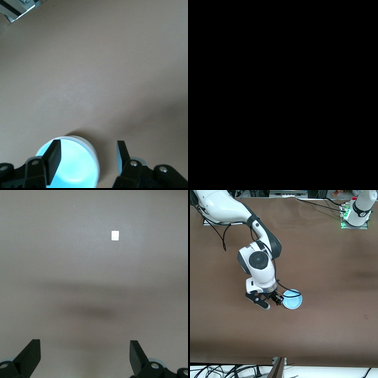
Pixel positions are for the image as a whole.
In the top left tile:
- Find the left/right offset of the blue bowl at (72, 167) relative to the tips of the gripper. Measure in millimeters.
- Left: 44 millimeters.
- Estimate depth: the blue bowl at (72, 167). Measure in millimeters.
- 322 millimeters.
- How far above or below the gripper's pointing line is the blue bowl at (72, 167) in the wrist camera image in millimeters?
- Down: 116 millimeters.
